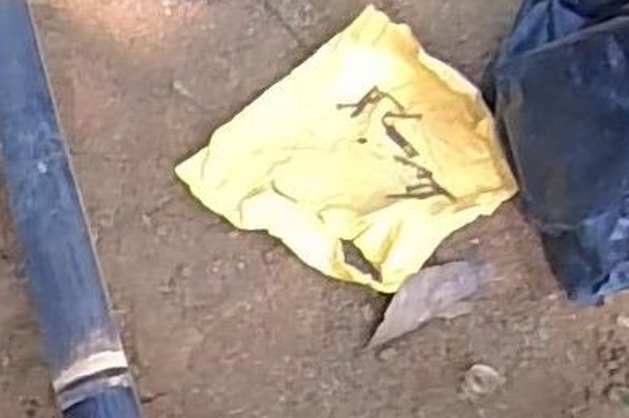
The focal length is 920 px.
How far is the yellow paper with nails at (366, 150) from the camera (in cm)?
55.1
